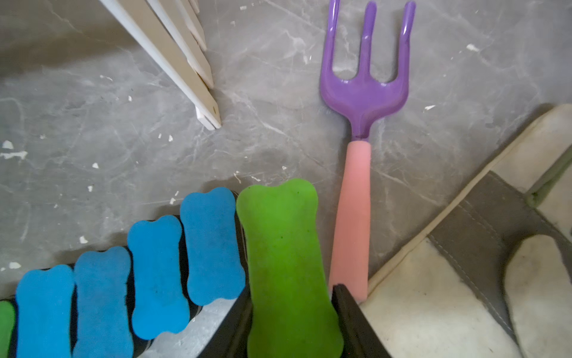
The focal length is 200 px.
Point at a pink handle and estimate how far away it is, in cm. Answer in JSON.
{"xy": [350, 252], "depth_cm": 13.6}
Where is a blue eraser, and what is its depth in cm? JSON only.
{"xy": [217, 277], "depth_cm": 13.8}
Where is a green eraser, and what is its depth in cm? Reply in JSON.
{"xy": [295, 328], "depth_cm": 7.8}
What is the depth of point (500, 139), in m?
0.165
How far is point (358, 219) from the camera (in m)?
0.140
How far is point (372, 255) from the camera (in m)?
0.153
